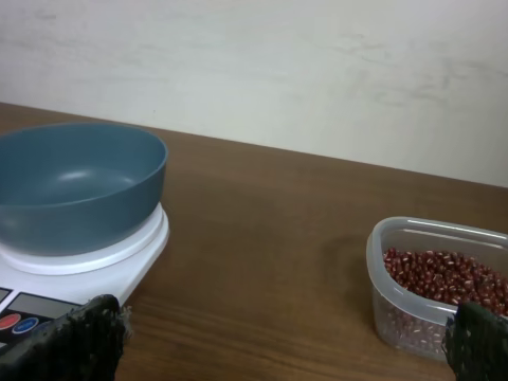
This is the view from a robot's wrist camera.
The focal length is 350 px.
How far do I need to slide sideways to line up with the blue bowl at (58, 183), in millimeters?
left by 250
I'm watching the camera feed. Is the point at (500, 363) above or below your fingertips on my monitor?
below
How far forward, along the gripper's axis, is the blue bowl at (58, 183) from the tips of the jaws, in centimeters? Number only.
26.2
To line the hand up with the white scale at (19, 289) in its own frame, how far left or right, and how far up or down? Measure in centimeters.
left by 21.8 and down by 11.4
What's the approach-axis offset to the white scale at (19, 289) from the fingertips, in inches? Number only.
5.6
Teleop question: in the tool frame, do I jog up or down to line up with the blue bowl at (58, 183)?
down
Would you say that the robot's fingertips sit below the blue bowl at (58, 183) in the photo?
yes
